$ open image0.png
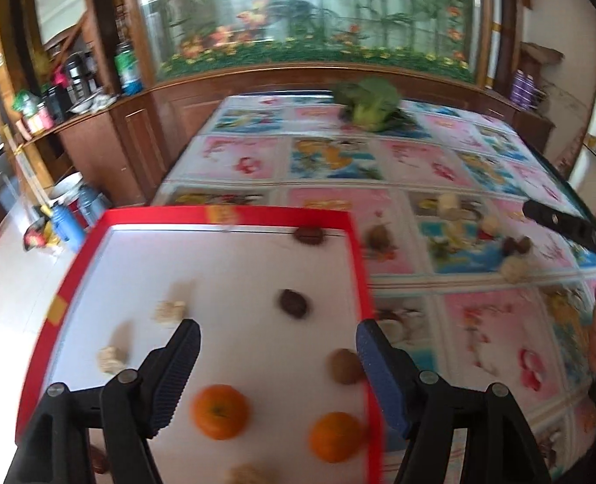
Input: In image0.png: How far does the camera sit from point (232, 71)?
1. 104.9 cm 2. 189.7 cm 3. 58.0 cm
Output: 1.
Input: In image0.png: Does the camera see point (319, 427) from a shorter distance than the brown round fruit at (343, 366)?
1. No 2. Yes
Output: 2.
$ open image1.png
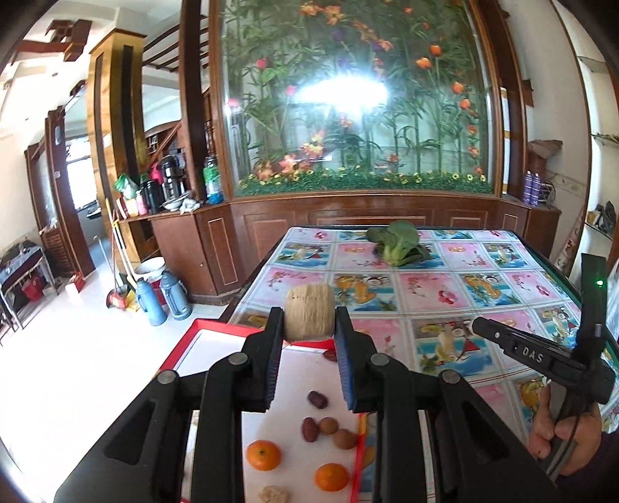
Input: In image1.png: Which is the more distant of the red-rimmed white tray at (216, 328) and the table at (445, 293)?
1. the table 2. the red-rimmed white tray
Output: 1.
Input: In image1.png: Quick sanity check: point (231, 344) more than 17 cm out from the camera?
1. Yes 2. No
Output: 1.
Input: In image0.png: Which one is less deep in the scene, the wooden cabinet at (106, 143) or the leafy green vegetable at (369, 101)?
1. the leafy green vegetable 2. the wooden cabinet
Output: 1.
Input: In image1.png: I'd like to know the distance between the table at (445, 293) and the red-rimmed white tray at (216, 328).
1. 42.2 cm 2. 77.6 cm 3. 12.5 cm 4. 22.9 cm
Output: 1.
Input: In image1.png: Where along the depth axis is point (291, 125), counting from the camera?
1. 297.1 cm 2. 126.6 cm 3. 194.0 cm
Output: 2.
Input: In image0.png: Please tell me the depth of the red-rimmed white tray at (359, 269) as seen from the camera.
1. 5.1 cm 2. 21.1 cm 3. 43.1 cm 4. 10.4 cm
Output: 2.
